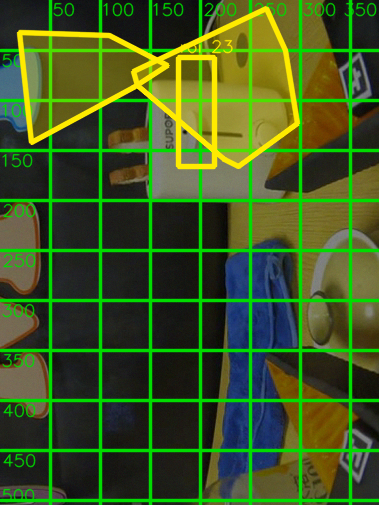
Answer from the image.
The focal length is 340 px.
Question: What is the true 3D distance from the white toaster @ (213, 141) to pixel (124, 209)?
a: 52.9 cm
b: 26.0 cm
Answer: b

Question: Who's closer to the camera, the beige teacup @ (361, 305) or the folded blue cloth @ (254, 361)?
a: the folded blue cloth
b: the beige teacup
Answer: b

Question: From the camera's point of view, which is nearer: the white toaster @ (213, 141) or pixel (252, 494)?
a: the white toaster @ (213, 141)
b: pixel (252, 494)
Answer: b

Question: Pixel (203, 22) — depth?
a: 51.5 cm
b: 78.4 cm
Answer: a

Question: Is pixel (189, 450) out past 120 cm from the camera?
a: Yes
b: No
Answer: b

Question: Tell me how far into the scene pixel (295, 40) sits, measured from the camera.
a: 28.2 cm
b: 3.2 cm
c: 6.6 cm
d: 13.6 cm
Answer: a

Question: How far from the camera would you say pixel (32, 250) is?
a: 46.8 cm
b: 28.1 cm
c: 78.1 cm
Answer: a

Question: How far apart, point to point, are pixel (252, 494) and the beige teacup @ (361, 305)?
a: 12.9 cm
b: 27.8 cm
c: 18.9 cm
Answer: a

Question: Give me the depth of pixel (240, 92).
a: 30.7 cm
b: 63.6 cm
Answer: a

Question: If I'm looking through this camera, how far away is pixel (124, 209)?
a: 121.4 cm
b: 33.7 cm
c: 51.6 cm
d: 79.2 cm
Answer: c

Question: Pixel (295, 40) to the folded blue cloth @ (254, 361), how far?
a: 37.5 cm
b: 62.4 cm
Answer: a

